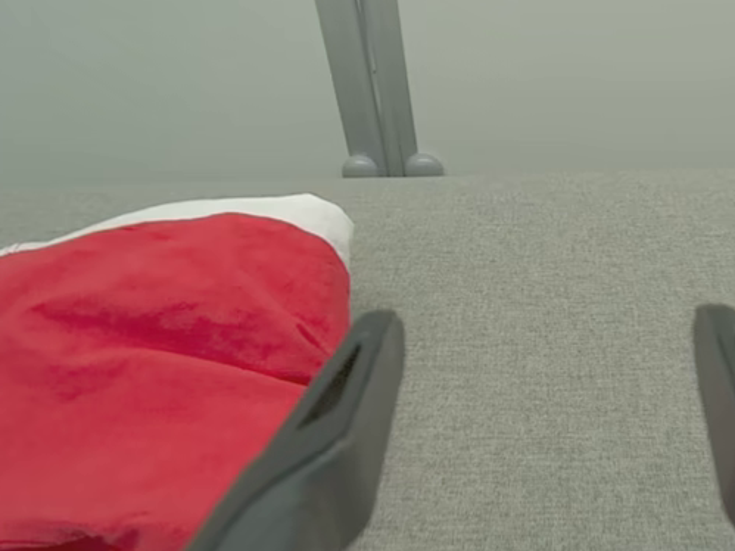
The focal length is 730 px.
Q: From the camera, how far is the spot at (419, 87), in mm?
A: Somewhere near 734 mm.
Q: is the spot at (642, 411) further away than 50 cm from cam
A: no
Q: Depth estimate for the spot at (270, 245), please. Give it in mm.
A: I'd say 300 mm.
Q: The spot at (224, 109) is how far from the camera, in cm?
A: Somewhere near 79.6 cm.
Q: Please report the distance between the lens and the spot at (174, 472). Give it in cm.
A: It's roughly 24.2 cm from the lens.
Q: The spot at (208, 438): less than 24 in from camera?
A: yes
